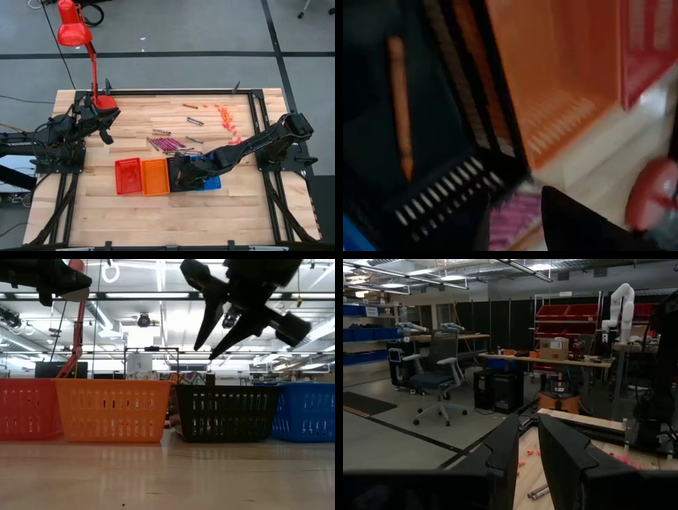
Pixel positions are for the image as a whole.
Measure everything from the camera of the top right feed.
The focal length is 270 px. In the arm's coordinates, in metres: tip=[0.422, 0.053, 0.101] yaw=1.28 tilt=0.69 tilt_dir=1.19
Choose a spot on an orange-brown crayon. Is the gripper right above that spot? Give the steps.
Orange-brown crayon: pixel (399, 107)
Where the gripper would land: (411, 130)
Error right in the picture ≈ -0.006 m
Error up in the picture ≈ 0.016 m
Picture right, in the arm's axes = (cos(yaw), sin(yaw)) = (cos(1.28), sin(1.28)) = (0.287, 0.958)
Picture up, in the arm's axes = (-sin(yaw), cos(yaw)) = (-0.958, 0.287)
Move = error right · picture right + error up · picture up = -0.006 · (0.287, 0.958) + 0.016 · (-0.958, 0.287) = (-0.017, -0.001) m
Target = tip + move = (0.422, 0.053) + (-0.017, -0.001) = (0.405, 0.052) m
Length of the move = √((-0.017)² + (-0.001)²) = 0.017 m
Lined up (within 0.02 m)? 0.017 < 0.02, so yes
